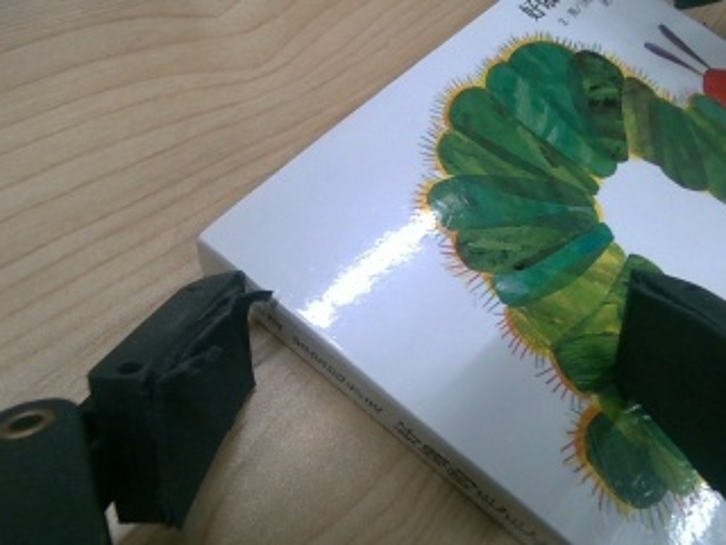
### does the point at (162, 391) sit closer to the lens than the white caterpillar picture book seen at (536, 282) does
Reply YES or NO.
YES.

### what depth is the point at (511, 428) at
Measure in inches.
3.7 in.

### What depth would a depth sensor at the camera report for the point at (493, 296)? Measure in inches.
4.2 in.

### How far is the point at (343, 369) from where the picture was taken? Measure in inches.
3.8 in.

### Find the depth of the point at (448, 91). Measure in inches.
4.9 in.

